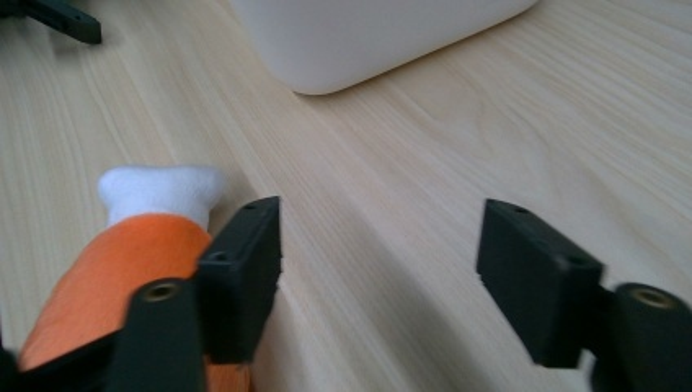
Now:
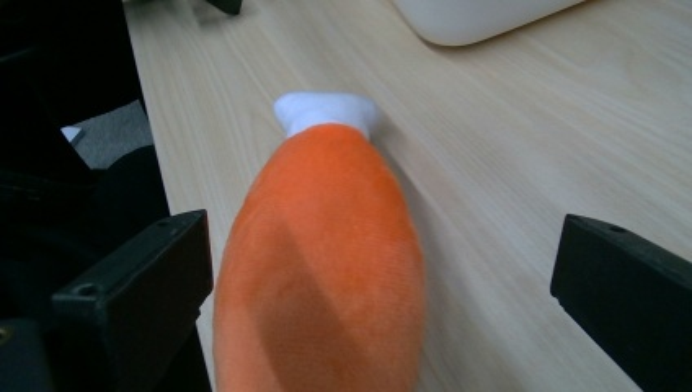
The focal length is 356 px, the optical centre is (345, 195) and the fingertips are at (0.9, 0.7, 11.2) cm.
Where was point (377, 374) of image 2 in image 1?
out of view
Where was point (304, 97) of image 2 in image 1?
[128, 175]
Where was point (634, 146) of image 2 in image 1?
[477, 212]
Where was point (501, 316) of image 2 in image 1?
out of view
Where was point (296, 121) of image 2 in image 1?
[115, 207]
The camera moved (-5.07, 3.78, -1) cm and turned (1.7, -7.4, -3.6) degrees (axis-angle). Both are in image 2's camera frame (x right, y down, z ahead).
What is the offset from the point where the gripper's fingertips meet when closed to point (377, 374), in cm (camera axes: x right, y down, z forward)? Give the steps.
Same point in image 1: out of view, so can't triangulate
Depth ≈ 10.5 cm
Right of the camera = (x − centre x) × depth / focal length = (377 − 345) × 10.5 / 356 = 0.9 cm
Down from the camera = (y − centre y) × depth / focal length = (374 − 195) × 10.5 / 356 = 5.3 cm
From the fingertips = (right, down, depth) − fingertips = (0.9, 5.3, 10.5) − (0.9, 0.7, 11.2) = (0.0, 4.6, -0.7) cm
Between the fingers? no
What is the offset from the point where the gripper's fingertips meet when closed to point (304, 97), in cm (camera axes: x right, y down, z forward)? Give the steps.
Same point in image 1: (128, 175)
Lens distortion: small
With the camera's turn undone = (128, 175) rotated by (-1.7, 7.4, 3.6) degrees = (188, 175)
Disparity in x = 188 − 304 = -116 px
Pixels from centre = 188 − 345 = -157 px
Depth = (focal length × move right − pixels from centre × move ahead) / disparity = (356 × (-5.07) − (-157) × (-1)) / (-116) = (-1804.92 − 157) / (-116) = -1961.92 / (-116) = 16.9 cm
Right of the camera = (x − centre x) × depth / focal length = (304 − 345) × 16.9 / 356 = -1.9 cm
Down from the camera = (y − centre y) × depth / focal length = (97 − 195) × 16.9 / 356 = -4.7 cm
From the fingertips = (right, down, depth) − fingertips = (-1.9, -4.7, 16.9) − (0.9, 0.7, 11.2) = (-2.8, -5.4, 5.7) cm
Between the fingers? no
